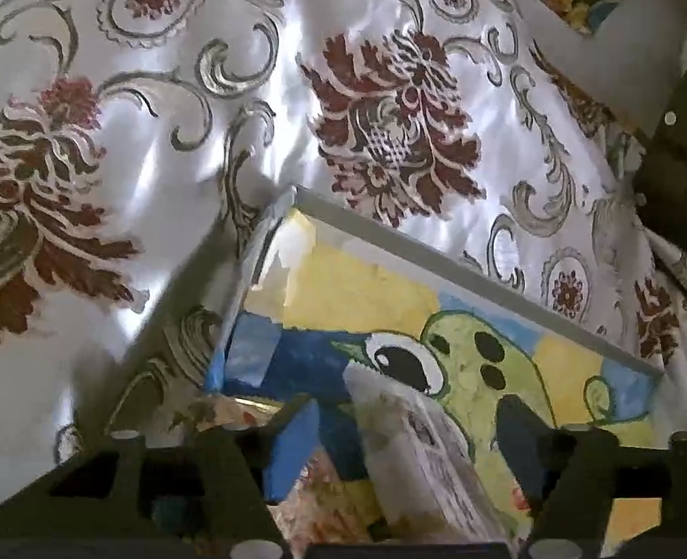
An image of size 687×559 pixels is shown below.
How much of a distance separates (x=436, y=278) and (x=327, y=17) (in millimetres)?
210

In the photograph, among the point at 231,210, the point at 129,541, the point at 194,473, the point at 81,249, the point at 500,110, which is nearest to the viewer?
the point at 129,541

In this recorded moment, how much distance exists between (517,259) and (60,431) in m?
0.35

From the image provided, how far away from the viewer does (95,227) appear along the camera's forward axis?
216 mm

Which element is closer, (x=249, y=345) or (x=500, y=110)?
(x=249, y=345)

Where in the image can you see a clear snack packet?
(422, 468)

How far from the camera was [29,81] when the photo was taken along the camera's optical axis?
0.23 meters

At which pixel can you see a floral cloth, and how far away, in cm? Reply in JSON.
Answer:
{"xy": [129, 86], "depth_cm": 25.4}

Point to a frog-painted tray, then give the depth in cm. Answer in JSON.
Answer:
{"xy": [470, 352], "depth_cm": 31.2}

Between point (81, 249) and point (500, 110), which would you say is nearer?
point (81, 249)

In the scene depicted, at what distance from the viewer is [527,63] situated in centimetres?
47.2

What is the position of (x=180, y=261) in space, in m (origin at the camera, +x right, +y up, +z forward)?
(-0.077, 0.008, 0.233)

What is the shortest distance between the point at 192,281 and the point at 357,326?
0.316 feet

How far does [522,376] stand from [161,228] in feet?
0.79

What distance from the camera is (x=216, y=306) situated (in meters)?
0.24

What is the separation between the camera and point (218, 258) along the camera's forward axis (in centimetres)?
25.4

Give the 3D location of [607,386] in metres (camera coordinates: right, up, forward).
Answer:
(0.206, -0.085, 0.356)

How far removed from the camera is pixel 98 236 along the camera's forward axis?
212 millimetres

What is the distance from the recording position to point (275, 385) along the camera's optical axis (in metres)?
0.22

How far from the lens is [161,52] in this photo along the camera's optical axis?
0.27m
